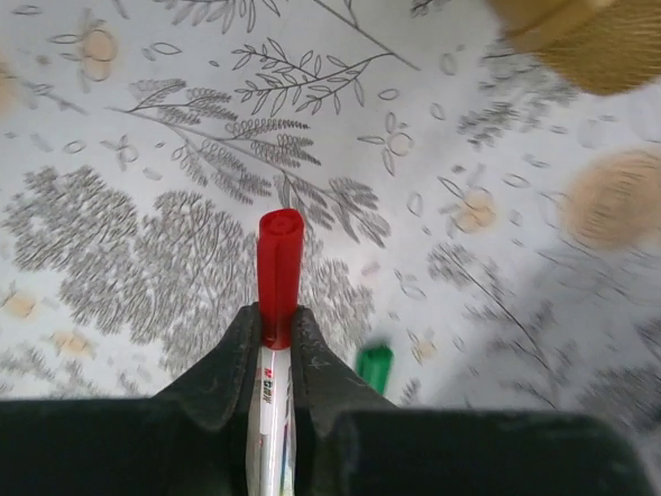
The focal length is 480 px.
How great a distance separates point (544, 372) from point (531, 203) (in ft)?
0.281

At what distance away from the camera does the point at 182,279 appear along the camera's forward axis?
0.196m

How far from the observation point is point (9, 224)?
180mm

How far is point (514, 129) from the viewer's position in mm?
173

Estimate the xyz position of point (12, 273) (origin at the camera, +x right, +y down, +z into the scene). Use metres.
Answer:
(-0.134, 0.011, 0.191)

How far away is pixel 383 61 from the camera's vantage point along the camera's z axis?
16.0cm

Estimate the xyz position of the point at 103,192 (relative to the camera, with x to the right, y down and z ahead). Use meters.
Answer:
(-0.086, -0.021, 0.176)

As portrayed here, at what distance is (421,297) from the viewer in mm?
204

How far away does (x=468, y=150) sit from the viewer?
176 mm

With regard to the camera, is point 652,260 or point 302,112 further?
point 652,260

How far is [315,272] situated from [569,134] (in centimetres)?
10.3

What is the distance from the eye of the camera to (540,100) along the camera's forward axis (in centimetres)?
16.9

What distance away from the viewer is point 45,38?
150mm

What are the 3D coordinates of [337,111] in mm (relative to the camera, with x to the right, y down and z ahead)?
(2, -47, 167)

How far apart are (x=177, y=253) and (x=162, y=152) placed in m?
0.042

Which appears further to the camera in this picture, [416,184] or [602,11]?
[416,184]

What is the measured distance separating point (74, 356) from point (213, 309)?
0.243 feet

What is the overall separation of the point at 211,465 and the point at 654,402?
255 mm

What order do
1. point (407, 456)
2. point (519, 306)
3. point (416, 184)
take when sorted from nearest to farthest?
point (407, 456) → point (416, 184) → point (519, 306)

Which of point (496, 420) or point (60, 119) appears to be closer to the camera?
point (496, 420)

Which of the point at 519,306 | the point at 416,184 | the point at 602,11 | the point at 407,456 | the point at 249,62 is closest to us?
the point at 407,456

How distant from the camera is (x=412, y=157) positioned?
0.577 ft
